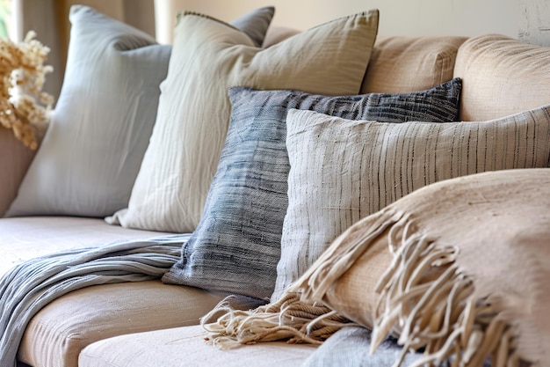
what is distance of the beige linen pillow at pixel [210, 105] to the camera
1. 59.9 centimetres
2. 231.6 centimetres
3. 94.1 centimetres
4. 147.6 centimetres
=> 2. 231.6 centimetres
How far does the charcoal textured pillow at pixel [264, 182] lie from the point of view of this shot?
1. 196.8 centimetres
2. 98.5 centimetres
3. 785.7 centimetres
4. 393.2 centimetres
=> 1. 196.8 centimetres
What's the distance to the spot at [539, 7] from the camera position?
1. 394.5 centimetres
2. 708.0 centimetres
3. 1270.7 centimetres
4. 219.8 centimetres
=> 4. 219.8 centimetres
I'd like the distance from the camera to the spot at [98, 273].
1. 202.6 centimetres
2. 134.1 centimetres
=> 1. 202.6 centimetres
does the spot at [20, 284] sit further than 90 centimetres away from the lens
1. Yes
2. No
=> 1. Yes
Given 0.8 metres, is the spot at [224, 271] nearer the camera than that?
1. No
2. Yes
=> 1. No
